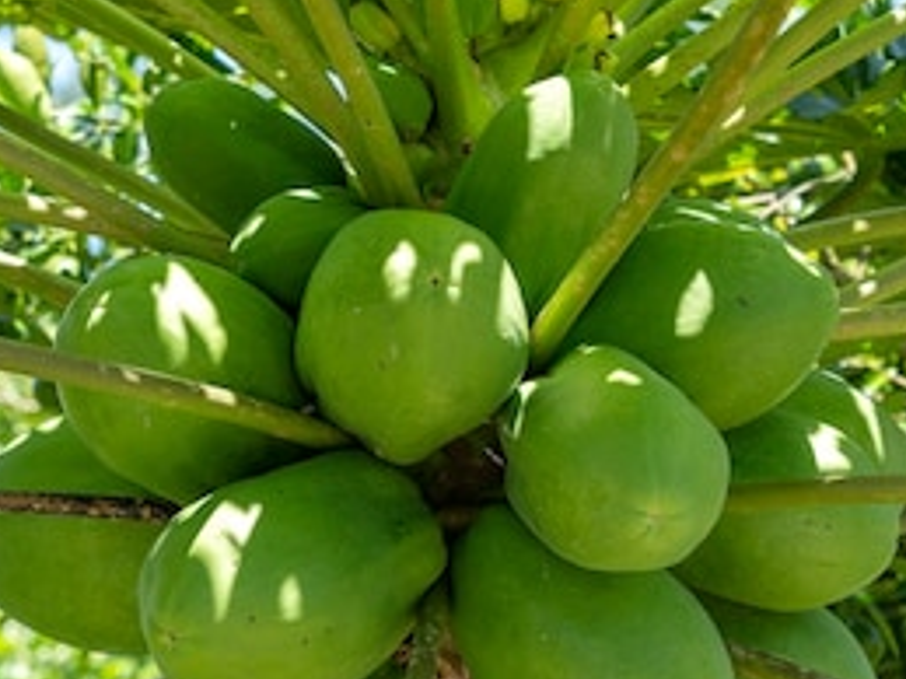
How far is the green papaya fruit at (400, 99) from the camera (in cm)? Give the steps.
Endpoints: (384, 65), (416, 140)
Real size ≈ 6.4 cm
Apparent size = sqrt((416 - 384)^2 + (140 - 65)^2) = 82 px
Focal length ≈ 2570 px
Distance from the camera = focal length * real size / apparent size = 2570 * 6.4 / 82 = 200.6 cm
